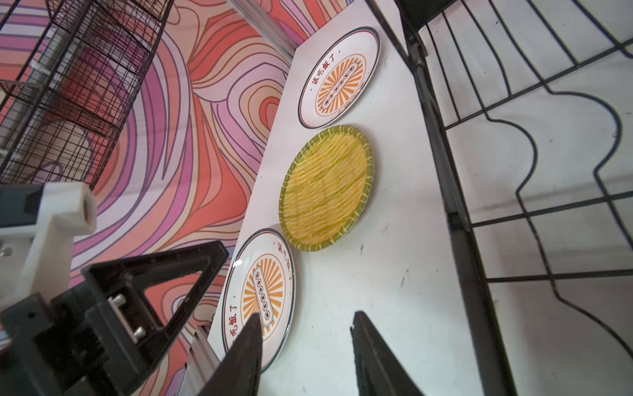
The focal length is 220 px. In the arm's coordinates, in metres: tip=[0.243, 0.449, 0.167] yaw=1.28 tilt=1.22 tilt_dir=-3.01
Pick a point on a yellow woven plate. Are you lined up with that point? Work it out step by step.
Yellow woven plate: at (326, 187)
Where the gripper would land if lowered vertically: (437, 333)
Offset right in the picture ≈ -0.095 m
Offset up in the picture ≈ 0.178 m
Picture right, in the arm's axes = (cos(yaw), sin(yaw)) = (cos(1.28), sin(1.28)) = (0.287, 0.958)
Picture up, in the arm's axes = (-sin(yaw), cos(yaw)) = (-0.958, 0.287)
Move = offset right * picture right + offset up * picture up = -0.095 * (0.287, 0.958) + 0.178 * (-0.958, 0.287) = (-0.198, -0.040) m
New position = tip + move = (0.243, 0.449) + (-0.198, -0.040) = (0.045, 0.409) m
Distance to move = sqrt((-0.198)^2 + (-0.040)^2) = 0.202 m
Lined up (within 0.02 m)? 0.202 >= 0.02, so no
